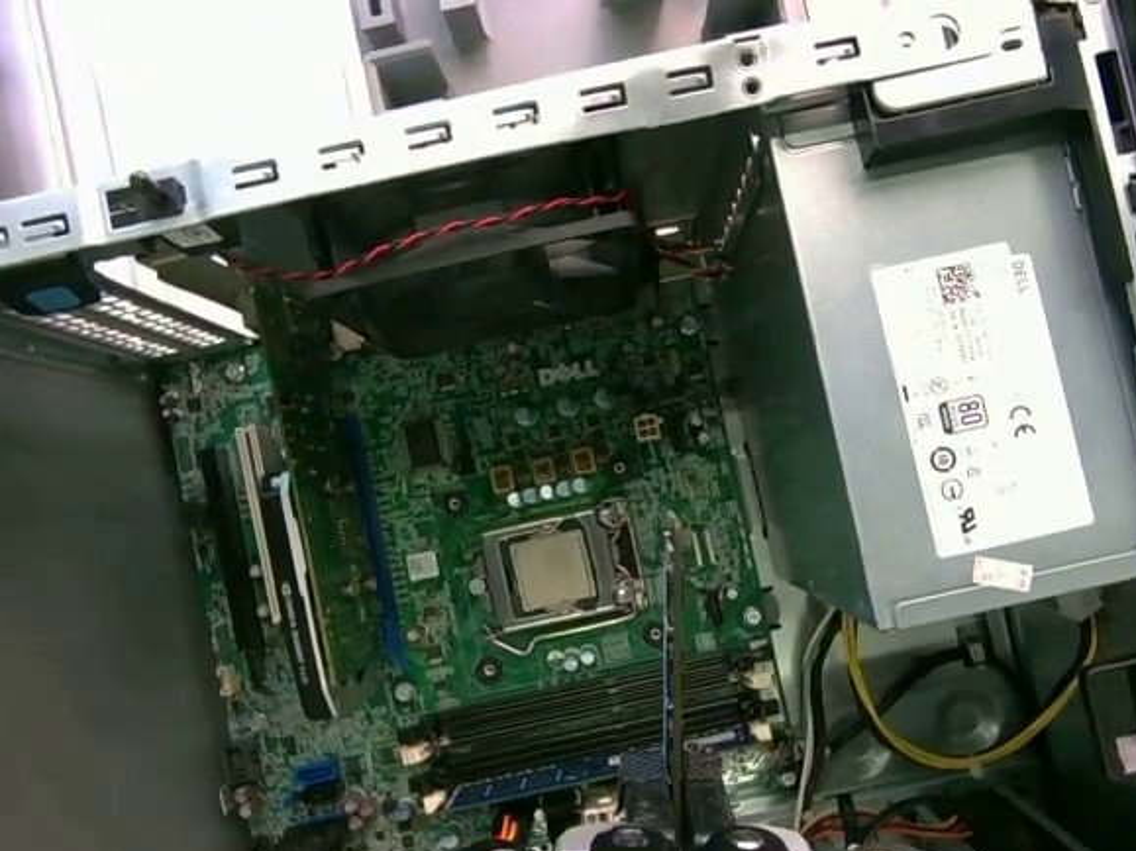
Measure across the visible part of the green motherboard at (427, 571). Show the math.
True size ≈ 24.1 cm
Edge pixels: (206, 606), (743, 523)
Apparent size = √((743 − 206)² + (606 − 523)²) = 543 px
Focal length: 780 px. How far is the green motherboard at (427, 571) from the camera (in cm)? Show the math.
Distance = focal length × true size / apparent size = 780 × 24.1 / 543 = 34.6 cm
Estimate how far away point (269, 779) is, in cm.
33.9
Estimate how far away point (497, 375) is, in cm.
34.0
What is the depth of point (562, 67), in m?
0.36
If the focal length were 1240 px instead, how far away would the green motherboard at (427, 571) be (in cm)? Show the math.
Distance = focal length × true size / apparent size = 1240 × 24.1 / 543 = 55.0 cm
